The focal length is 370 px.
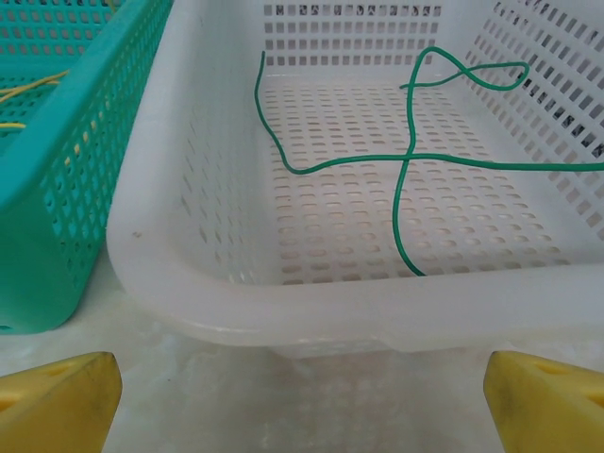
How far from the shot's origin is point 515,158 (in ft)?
0.916

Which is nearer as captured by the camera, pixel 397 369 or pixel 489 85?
pixel 397 369

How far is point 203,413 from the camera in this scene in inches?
6.27

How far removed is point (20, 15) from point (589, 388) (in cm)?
46.0

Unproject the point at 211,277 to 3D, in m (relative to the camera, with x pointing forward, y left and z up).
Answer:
(0.083, 0.020, -0.011)

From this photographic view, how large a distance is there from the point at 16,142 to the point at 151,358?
10.9 centimetres

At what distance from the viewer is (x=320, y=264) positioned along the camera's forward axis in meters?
0.209

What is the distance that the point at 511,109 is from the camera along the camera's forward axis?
29.3 centimetres

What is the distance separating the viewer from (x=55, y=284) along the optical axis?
0.155 meters

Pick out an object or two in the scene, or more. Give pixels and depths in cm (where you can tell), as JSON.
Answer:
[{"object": "dark green cable", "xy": [406, 160]}, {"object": "white basket", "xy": [311, 301], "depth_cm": 7.8}]

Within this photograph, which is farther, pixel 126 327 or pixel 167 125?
pixel 126 327

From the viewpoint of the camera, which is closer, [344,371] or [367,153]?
[344,371]

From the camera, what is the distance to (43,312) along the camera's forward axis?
161 millimetres

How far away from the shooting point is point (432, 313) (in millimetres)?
77

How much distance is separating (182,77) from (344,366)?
0.472 feet

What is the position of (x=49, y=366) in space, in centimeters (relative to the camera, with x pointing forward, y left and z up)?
(8.2, 5.7, -3.1)

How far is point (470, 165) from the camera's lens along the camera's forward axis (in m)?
0.275

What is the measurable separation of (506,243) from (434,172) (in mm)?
73
